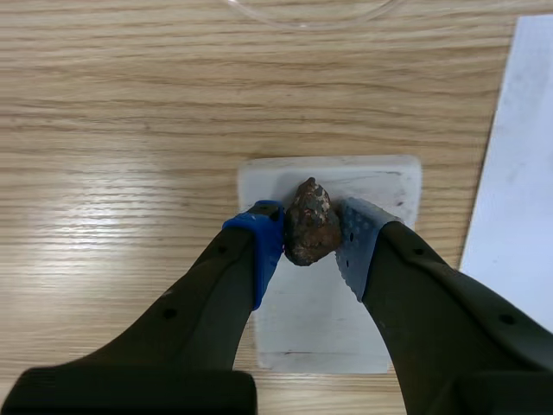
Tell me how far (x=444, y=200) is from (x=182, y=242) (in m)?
0.102

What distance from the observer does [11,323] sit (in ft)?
0.557

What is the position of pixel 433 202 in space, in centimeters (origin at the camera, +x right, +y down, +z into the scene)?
(5.6, -0.4, 12.4)

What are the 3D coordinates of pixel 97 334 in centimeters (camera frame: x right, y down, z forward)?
(-9.2, 6.1, 16.9)

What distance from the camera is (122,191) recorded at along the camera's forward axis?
13.0 cm

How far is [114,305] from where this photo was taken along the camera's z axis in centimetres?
15.9

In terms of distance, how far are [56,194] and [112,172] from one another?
27 mm

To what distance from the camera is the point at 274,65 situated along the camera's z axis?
10.5 centimetres

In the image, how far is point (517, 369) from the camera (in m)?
0.060

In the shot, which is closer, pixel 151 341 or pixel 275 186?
pixel 151 341

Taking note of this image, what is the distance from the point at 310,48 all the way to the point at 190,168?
0.057m

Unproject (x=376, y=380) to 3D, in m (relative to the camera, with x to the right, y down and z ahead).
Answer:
(0.049, 0.085, 0.172)

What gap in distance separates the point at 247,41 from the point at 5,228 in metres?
0.127

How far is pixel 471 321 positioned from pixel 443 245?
6.7cm

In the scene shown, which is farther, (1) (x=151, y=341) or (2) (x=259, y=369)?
(2) (x=259, y=369)

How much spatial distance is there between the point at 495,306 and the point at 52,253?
16.3 centimetres

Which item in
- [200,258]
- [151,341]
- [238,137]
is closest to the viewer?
[151,341]

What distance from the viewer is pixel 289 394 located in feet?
0.596

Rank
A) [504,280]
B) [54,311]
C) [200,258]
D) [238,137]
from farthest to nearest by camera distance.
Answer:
1. [54,311]
2. [504,280]
3. [238,137]
4. [200,258]

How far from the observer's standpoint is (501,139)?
0.111 metres

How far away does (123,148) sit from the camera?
0.121 m

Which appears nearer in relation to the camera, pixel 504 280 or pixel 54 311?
pixel 504 280

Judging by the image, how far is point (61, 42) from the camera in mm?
106
